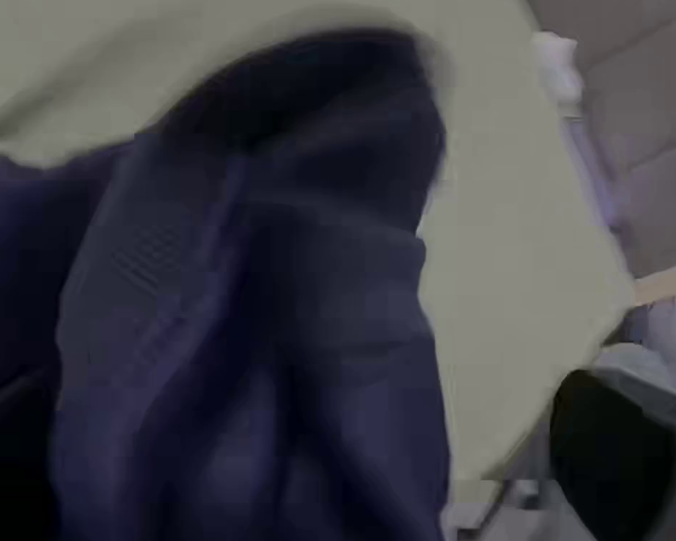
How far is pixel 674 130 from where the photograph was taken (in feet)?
1.39

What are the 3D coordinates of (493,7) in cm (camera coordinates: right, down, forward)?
(19.8, -31.2, 40.8)

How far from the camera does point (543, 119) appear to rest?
40.3 centimetres

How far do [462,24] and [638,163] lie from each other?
357 millimetres

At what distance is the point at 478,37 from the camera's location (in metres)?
0.35

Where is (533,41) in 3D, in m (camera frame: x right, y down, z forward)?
(0.287, -0.311, 0.479)

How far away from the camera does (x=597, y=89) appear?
495mm

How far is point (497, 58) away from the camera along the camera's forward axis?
0.36m

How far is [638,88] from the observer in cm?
44.7

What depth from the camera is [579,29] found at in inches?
19.14

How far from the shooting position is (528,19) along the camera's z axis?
506 mm

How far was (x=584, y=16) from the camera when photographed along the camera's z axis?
47.3 cm

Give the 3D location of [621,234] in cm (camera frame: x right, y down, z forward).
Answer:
(41.7, -3.3, 51.6)
